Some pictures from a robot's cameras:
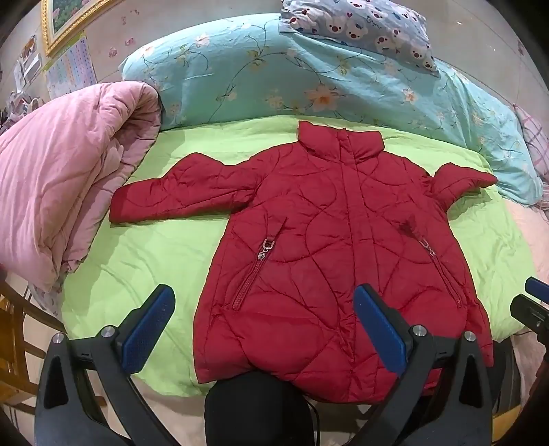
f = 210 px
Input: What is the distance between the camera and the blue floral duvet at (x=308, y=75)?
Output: I'd say 50.5 cm.
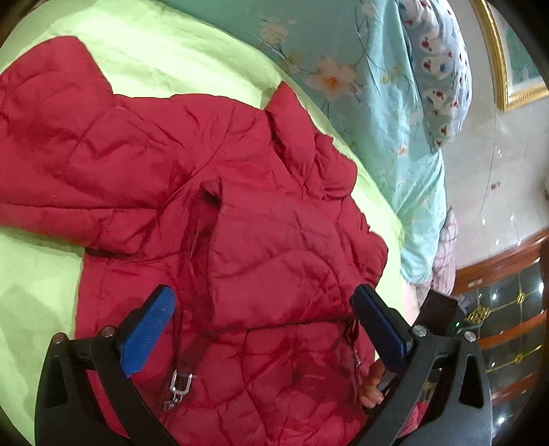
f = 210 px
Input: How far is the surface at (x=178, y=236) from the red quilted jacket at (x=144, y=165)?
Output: ~6.5 cm
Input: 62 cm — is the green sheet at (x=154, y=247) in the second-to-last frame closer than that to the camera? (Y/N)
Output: Y
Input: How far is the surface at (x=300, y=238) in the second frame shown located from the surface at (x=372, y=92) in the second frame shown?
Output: About 36.8 cm.
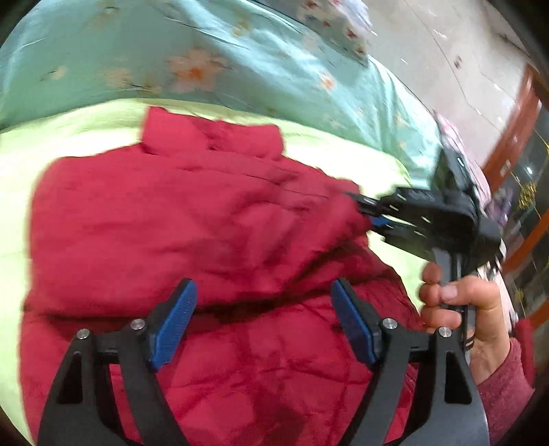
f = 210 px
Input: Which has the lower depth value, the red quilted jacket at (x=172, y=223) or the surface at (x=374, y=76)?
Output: The red quilted jacket at (x=172, y=223) is the nearer one.
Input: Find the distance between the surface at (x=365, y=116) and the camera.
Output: It's 56.7 cm away.
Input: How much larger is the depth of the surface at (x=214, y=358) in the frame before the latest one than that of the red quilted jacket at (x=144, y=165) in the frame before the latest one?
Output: 2.3 cm farther.
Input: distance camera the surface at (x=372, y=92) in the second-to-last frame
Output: About 33.4 cm.
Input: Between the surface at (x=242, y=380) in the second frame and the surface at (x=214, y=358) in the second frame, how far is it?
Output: Straight line: 4.5 cm.
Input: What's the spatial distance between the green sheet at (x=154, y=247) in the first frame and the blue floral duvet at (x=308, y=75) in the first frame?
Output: My estimate is 62.1 cm.
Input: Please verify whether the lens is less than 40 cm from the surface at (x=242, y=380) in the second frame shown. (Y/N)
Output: Y
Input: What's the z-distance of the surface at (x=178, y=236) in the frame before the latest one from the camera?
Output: That's 16.6 cm.
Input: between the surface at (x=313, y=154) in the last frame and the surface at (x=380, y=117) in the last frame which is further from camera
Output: Probably the surface at (x=380, y=117) in the last frame.
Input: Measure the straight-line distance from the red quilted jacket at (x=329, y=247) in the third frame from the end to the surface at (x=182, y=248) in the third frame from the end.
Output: Straight line: 28.3 cm.
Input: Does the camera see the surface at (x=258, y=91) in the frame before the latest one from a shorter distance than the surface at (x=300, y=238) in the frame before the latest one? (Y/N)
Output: N
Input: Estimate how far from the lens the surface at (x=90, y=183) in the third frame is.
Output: 15.1 cm.
